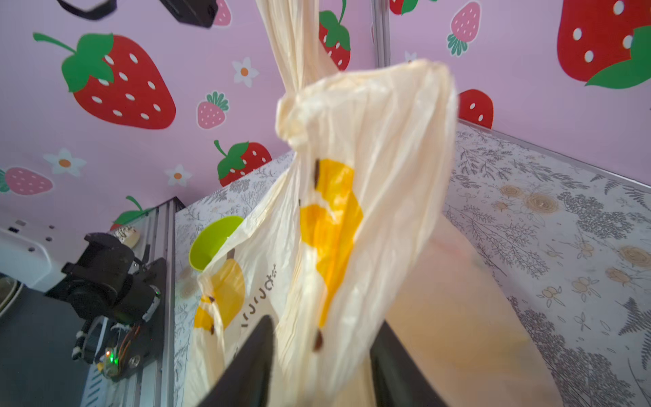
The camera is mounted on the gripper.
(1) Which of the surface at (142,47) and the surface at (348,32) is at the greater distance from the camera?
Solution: That's the surface at (348,32).
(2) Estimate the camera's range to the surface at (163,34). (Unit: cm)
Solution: About 47.4 centimeters from the camera.
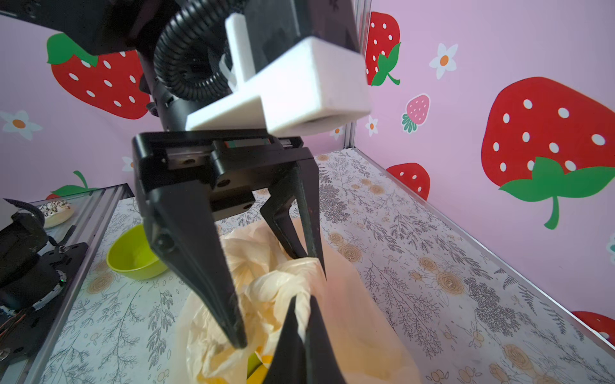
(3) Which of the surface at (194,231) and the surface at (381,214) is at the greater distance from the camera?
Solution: That's the surface at (381,214).
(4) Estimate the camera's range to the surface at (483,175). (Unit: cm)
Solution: About 42.6 centimeters from the camera.
